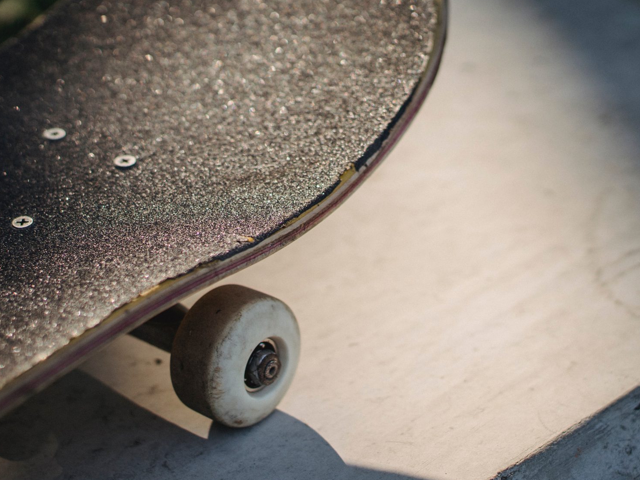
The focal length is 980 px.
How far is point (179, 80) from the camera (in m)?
0.433
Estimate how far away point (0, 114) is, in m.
0.421
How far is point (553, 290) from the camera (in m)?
0.455
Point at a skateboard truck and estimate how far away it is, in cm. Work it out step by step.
Location: (228, 352)
Endpoints: (140, 325), (293, 374)
Span in the image = sqrt((293 - 140)^2 + (374 - 325)^2) = 161 px
Real span ≈ 5.9 cm
Distance = focal length * real span / span in the image = 980 * 5.9 / 161 = 35.9 cm
